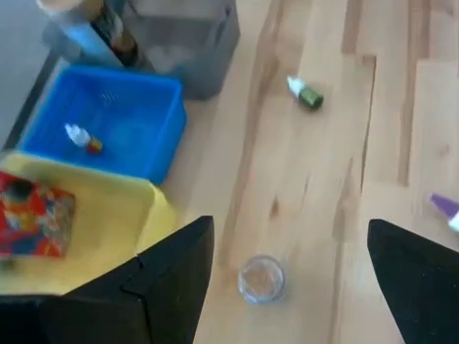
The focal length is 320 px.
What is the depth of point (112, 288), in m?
0.060
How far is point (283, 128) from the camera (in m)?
0.360
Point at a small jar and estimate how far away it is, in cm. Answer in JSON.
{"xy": [260, 279], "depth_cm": 25.6}
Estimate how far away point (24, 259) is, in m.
0.348
